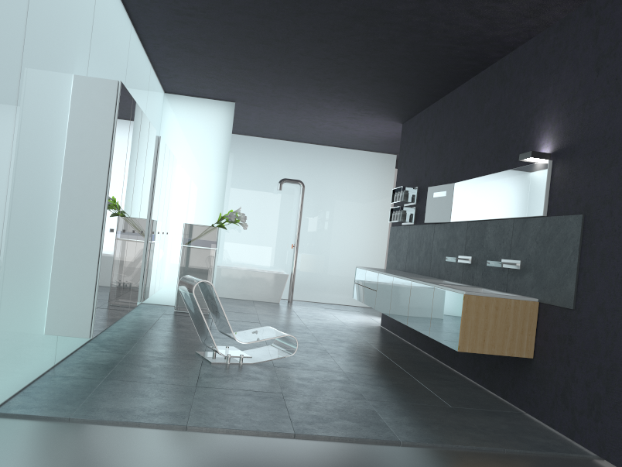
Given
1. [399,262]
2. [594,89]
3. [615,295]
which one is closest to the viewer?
[615,295]

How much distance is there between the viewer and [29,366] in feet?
18.0

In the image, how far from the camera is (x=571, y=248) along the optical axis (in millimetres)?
5855

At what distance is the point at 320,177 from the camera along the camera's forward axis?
1651 centimetres

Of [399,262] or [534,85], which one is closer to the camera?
[534,85]

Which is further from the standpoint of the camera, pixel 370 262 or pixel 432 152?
pixel 370 262

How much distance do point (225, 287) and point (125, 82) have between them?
7.34m

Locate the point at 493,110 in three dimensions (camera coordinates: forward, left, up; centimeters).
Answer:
(816, -217, 147)

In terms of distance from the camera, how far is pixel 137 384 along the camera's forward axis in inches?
233

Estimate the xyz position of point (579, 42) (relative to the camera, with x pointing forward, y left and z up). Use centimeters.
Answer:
(618, -243, 172)

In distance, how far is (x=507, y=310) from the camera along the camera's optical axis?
6.33 metres

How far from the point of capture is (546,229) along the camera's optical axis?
636cm

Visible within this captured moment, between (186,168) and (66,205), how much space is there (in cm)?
657

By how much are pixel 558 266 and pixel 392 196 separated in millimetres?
5947

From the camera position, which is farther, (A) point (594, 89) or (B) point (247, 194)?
(B) point (247, 194)

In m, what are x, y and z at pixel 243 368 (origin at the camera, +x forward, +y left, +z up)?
(7.17, 0.71, -1.41)

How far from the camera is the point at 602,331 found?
17.3ft

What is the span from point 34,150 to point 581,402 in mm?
4625

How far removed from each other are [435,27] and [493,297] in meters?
2.95

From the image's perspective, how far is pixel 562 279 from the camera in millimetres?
5941

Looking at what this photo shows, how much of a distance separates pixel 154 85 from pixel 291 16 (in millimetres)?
4157

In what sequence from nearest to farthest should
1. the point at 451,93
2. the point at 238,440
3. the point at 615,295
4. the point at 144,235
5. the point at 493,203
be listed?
the point at 238,440, the point at 615,295, the point at 493,203, the point at 144,235, the point at 451,93

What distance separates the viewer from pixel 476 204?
827cm
